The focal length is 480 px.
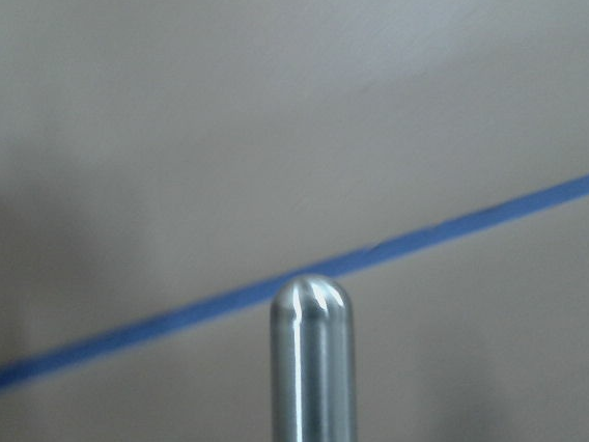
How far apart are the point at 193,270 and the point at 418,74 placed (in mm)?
150

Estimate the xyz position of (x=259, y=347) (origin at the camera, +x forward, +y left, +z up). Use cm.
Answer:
(21.7, 1.6, -5.7)

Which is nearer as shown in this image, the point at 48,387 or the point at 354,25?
the point at 48,387

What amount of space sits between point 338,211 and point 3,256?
15.6 cm

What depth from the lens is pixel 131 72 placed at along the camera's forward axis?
0.779 feet

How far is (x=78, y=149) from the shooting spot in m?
0.228

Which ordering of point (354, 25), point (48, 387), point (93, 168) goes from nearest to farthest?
point (48, 387) → point (93, 168) → point (354, 25)

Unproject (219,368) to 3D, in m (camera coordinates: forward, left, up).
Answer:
(0.213, 0.034, -0.066)

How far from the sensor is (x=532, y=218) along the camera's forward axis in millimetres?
240

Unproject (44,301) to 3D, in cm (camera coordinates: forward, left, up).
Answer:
(21.3, 11.3, -3.6)

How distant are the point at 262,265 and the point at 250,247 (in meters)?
0.010

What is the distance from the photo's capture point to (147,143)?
0.759 feet

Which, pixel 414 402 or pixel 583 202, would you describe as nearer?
pixel 414 402

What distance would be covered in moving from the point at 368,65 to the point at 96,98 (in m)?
0.136

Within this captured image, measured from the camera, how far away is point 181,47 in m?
0.242

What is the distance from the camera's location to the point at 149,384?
0.688 feet

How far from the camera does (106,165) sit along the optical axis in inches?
8.96

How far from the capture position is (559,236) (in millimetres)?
240

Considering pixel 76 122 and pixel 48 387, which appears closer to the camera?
pixel 48 387

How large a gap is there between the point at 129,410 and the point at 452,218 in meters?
0.173

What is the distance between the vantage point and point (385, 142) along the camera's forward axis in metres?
0.242

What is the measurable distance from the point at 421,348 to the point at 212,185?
124 millimetres

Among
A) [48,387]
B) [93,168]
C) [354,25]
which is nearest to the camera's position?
[48,387]
